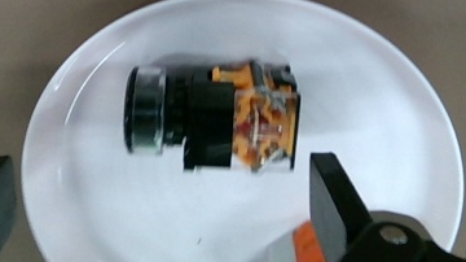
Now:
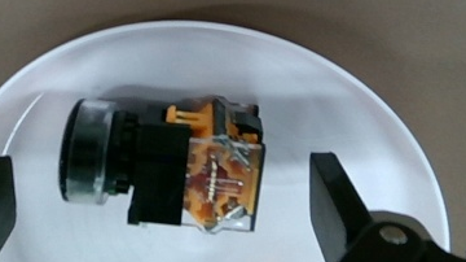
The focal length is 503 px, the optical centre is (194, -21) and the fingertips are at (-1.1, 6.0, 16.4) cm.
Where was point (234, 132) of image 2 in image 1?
[272, 86]
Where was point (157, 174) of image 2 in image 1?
[207, 125]
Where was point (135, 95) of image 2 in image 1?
[182, 61]
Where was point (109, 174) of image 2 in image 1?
[167, 128]
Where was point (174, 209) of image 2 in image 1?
[223, 154]
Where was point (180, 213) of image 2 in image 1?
[230, 157]
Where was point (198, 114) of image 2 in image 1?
[239, 73]
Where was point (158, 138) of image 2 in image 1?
[207, 94]
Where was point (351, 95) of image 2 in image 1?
[372, 48]
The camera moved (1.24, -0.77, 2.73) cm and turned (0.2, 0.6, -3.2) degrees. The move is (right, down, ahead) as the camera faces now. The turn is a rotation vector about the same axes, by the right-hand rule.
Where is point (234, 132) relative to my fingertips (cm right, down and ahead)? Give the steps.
Same point in image 1: (272, 86)
Lens distortion: small
With the camera's turn undone = (272, 86) rotated by (-0.2, -0.6, 3.2) degrees = (261, 92)
Disparity in y = 92 - 132 = -40 px
Pixels from centre = 92 - (-21) = 113 px
Depth = (focal length * move down - pixels from centre * move ahead) / disparity = (503 * (-0.77) - 113 * 2.73) / (-40) = (-387.31 - 308.49) / (-40) = -695.8 / (-40) = 17.4 cm
Right of the camera = (x - centre x) * depth / focal length = (234 - 194) * 17.4 / 503 = 1.4 cm
Down from the camera = (y - centre y) * depth / focal length = (132 - (-21)) * 17.4 / 503 = 5.3 cm
From the fingertips = (right, down, depth) - fingertips = (1.4, 5.3, 17.4) - (-1.1, 6.0, 16.4) = (2.5, -0.7, 1.0) cm
Is that point where the fingertips would close? maybe
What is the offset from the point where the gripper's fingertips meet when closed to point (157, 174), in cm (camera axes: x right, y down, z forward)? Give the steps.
Same point in image 1: (207, 125)
Lens distortion: small
With the camera's turn undone = (207, 125) rotated by (-0.2, -0.6, 3.2) degrees = (194, 127)
Disparity in y = 127 - 174 = -47 px
Pixels from centre = 127 - (-21) = 148 px
Depth = (focal length * move down - pixels from centre * move ahead) / disparity = (503 * (-0.77) - 148 * 2.73) / (-47) = (-387.31 - 404.04) / (-47) = -791.35 / (-47) = 16.8 cm
Right of the camera = (x - centre x) * depth / focal length = (157 - 194) * 16.8 / 503 = -1.2 cm
Down from the camera = (y - centre y) * depth / focal length = (174 - (-21)) * 16.8 / 503 = 6.5 cm
From the fingertips = (right, down, depth) - fingertips = (-1.2, 6.5, 16.8) - (-1.1, 6.0, 16.4) = (-0.1, 0.5, 0.4) cm
Is that point where the fingertips would close? yes
